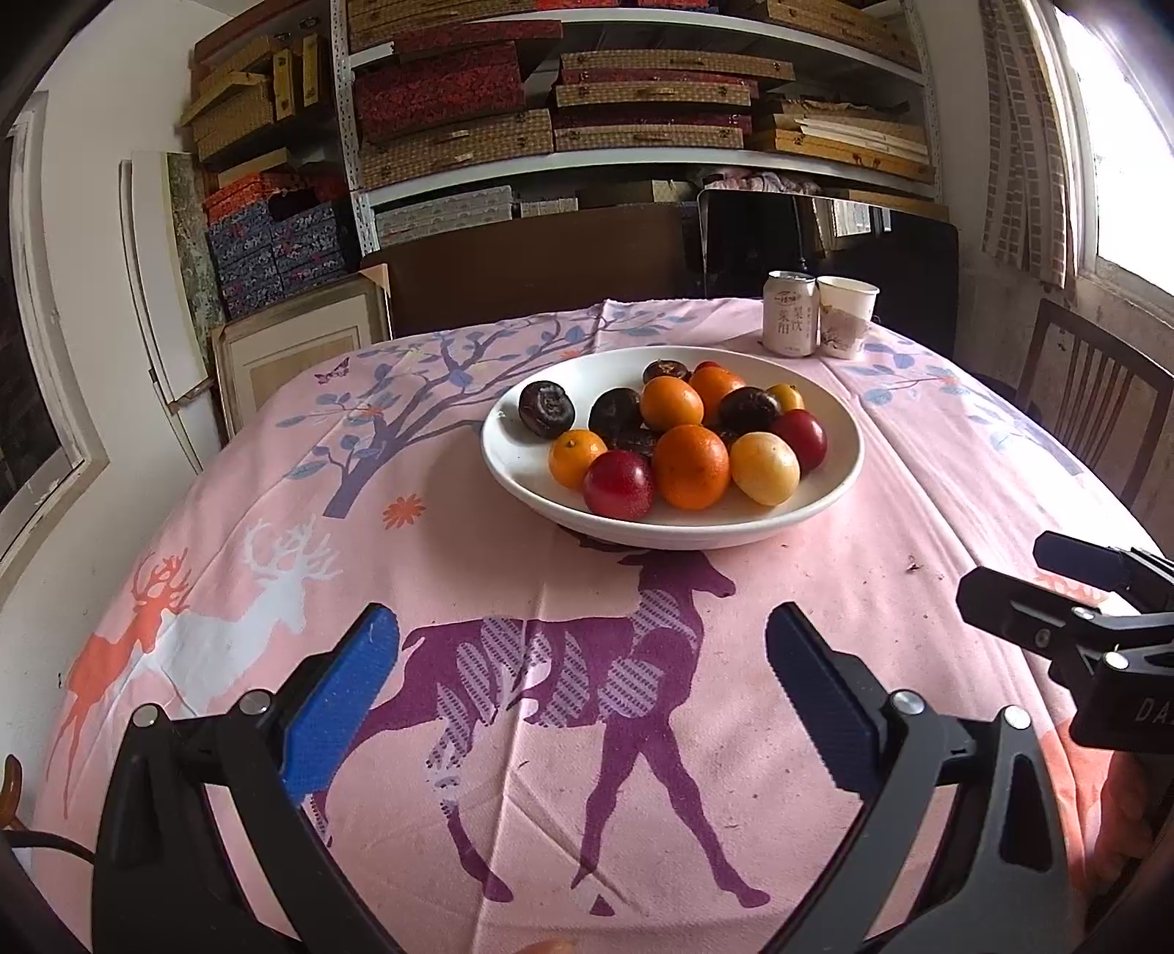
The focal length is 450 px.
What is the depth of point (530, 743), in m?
0.157
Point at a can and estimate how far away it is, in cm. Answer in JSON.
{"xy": [789, 293], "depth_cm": 41.0}
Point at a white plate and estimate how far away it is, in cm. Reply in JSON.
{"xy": [515, 455], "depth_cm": 30.3}
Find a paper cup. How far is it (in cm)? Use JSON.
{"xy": [845, 299], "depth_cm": 39.0}
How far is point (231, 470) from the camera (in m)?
0.352
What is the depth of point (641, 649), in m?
0.191
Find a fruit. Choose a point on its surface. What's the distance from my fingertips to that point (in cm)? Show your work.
Where the fingertips would meet: at (580, 600), depth ~ 13.1 cm
Fruit: at (690, 459), depth ~ 22.7 cm
Forward = object depth - fingertip depth = 22.7 - 13.1 = 9.6 cm
Right of the fingertips ~ 5.6 cm
Down from the fingertips ~ -4.7 cm
Straight-line distance = sqrt(forward**2 + right**2 + down**2) = sqrt(9.6**2 + 5.6**2 + (-4.7)**2) = 12.1 cm
